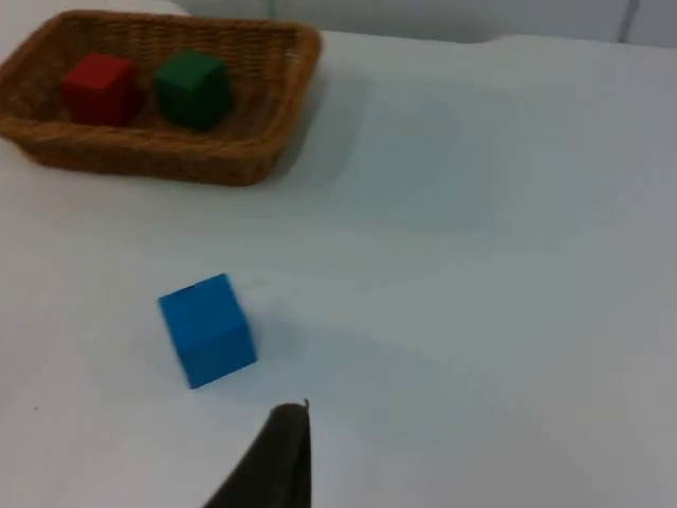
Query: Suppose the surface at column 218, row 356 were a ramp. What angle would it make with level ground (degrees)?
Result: 89°
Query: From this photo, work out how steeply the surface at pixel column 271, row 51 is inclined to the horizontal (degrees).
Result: 72°
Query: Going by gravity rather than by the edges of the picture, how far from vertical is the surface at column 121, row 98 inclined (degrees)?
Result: 2°
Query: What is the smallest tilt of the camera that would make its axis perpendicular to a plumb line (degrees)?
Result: 48°
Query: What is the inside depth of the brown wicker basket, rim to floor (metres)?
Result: 0.054 m
